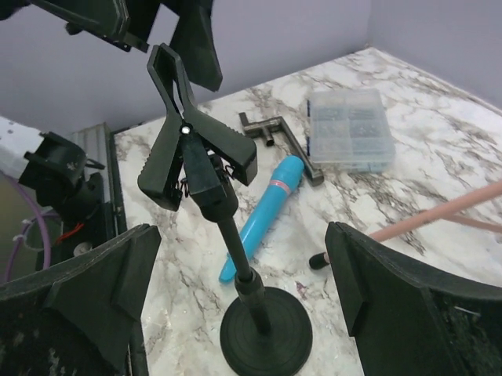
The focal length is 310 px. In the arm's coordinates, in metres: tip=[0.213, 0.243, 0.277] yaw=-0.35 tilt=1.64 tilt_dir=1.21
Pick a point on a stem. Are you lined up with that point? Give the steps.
Stem: pixel (236, 244)
Where the gripper would land if lowered straight down: (241, 230)
Error right in the picture ≈ -0.012 m
Error up in the picture ≈ 0.027 m (measured in the arm's xy plane; from this camera angle, the point appears below the landing spot)
Picture right, in the arm's axes = (cos(yaw), sin(yaw)) = (cos(-0.35), sin(-0.35)) = (0.939, -0.343)
Picture up, in the arm's axes = (-sin(yaw), cos(yaw)) = (0.343, 0.939)
Move = error right × picture right + error up × picture up = -0.012 × (0.939, -0.343) + 0.027 × (0.343, 0.939) = (-0.002, 0.029) m
Target = tip + move = (0.213, 0.243) + (-0.002, 0.029) = (0.211, 0.272) m
Length of the move = √((-0.002)² + 0.029²) = 0.029 m
Lined up (within 0.02 m)? 0.029 ≥ 0.02, so no
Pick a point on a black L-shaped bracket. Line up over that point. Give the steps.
Black L-shaped bracket: pixel (292, 142)
Where the gripper would land if lowered straight down: (241, 230)
Error right in the picture ≈ 0.052 m
Error up in the picture ≈ 0.365 m
Picture right, in the arm's axes = (cos(yaw), sin(yaw)) = (cos(-0.35), sin(-0.35)) = (0.939, -0.343)
Picture up, in the arm's axes = (-sin(yaw), cos(yaw)) = (0.343, 0.939)
Move = error right × picture right + error up × picture up = 0.052 × (0.939, -0.343) + 0.365 × (0.343, 0.939) = (0.174, 0.325) m
Target = tip + move = (0.213, 0.243) + (0.174, 0.325) = (0.387, 0.568) m
Length of the move = √(0.174² + 0.325²) = 0.369 m
Lined up to begin with (within 0.02 m)? 0.369 ≥ 0.02, so no
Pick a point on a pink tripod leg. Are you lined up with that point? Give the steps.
Pink tripod leg: pixel (439, 212)
Where the gripper would land if lowered straight down: (241, 230)
Error right in the picture ≈ 0.177 m
Error up in the picture ≈ 0.104 m
Picture right, in the arm's axes = (cos(yaw), sin(yaw)) = (cos(-0.35), sin(-0.35)) = (0.939, -0.343)
Picture up, in the arm's axes = (-sin(yaw), cos(yaw)) = (0.343, 0.939)
Move = error right × picture right + error up × picture up = 0.177 × (0.939, -0.343) + 0.104 × (0.343, 0.939) = (0.202, 0.037) m
Target = tip + move = (0.213, 0.243) + (0.202, 0.037) = (0.415, 0.280) m
Length of the move = √(0.202² + 0.037²) = 0.205 m
Lined up (within 0.02 m)? 0.205 ≥ 0.02, so no
